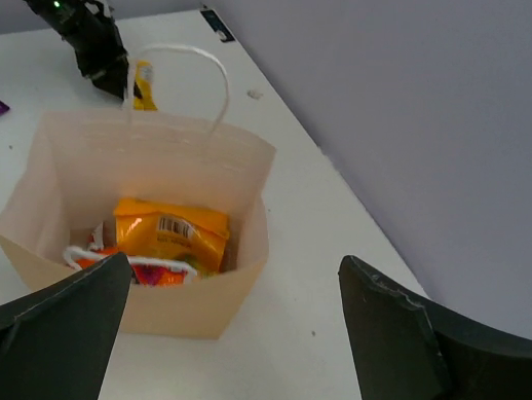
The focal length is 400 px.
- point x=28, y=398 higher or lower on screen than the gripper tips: lower
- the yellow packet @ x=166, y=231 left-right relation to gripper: left
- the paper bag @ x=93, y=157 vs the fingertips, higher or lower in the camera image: higher
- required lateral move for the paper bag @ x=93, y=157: left
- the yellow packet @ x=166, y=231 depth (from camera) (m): 0.45
